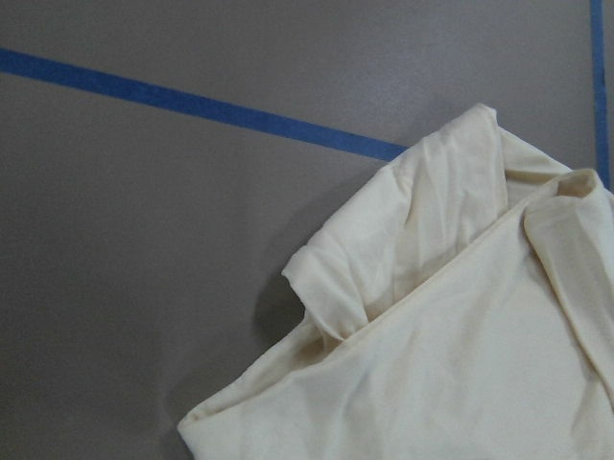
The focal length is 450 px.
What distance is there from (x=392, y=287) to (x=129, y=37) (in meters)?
0.160

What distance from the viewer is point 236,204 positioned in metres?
0.195

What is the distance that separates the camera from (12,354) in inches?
6.40

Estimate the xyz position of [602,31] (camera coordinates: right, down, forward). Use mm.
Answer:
(184, -126, 276)

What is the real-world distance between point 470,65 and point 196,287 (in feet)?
0.607

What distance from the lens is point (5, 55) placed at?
0.583 feet

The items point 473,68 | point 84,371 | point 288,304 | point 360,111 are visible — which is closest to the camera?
point 84,371

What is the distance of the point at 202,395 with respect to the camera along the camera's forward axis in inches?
7.02

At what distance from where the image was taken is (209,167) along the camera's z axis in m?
0.194

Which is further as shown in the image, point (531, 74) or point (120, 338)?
point (531, 74)

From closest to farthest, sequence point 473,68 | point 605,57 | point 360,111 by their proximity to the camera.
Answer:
point 360,111
point 473,68
point 605,57

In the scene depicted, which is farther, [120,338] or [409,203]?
[409,203]

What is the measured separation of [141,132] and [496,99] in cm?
18.3

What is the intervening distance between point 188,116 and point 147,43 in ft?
0.121

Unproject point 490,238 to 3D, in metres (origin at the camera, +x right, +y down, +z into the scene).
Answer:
(0.088, 0.003, 0.214)

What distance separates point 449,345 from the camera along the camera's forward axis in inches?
7.96

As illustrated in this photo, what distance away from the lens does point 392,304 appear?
0.660 ft

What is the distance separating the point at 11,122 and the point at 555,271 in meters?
0.252

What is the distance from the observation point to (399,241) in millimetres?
208

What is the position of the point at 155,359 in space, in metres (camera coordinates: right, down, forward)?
(-0.060, 0.050, 0.176)

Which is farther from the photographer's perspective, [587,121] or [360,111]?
[587,121]

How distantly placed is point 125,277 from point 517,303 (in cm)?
18.1

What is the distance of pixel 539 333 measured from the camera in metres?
0.221
